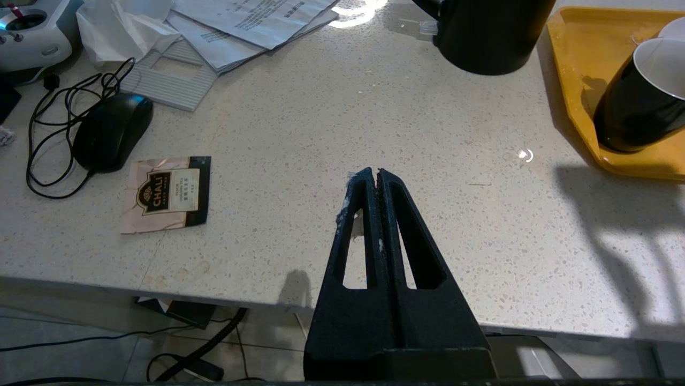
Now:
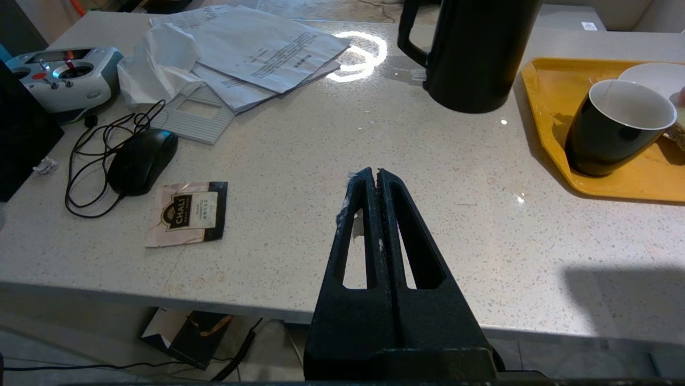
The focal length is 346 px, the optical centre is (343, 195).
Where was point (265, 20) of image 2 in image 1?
out of view
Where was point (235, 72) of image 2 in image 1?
[216, 22]
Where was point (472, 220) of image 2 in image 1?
[486, 203]
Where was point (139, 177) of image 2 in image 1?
[109, 152]
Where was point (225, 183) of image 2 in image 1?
[207, 158]
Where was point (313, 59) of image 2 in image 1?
[306, 7]
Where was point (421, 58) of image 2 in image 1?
[433, 7]
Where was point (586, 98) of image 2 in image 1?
[629, 62]
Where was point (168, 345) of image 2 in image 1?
[165, 309]
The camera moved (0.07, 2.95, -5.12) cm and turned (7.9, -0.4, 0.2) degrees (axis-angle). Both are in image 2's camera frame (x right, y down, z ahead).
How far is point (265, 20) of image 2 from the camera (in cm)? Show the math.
In image 1: out of view, so can't triangulate
Depth by eye: about 72.3 cm
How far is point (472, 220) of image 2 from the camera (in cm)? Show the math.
In image 1: (486, 203)
Lens distortion: small
Corrected for the turn = (486, 203) rotated by (-7.9, 0.4, -0.2) degrees = (491, 251)
Disparity in y = 251 - 220 = 31 px
Pixels from centre = 251 - 195 = 56 px
Depth = (focal length * move down - pixels from centre * move ahead) / disparity = (346 * 2.95 - 56 * (-5.12)) / 31 = (1020.7 - (-286.72)) / 31 = 1307.42 / 31 = 42.2 cm
